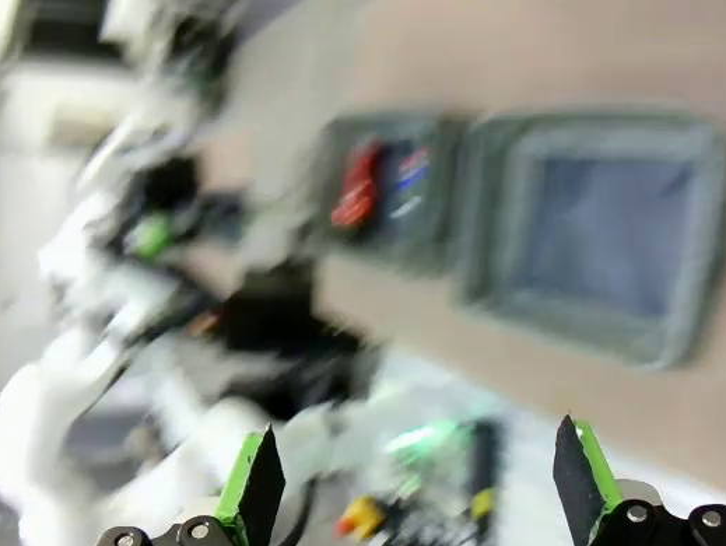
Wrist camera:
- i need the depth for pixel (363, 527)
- 100.7 centimetres
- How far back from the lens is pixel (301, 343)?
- 211.3 centimetres
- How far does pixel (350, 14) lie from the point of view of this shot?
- 290.8 centimetres
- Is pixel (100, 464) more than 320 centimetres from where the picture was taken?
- yes
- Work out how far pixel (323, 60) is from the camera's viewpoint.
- 317.3 centimetres
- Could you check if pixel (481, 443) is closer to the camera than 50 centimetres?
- no
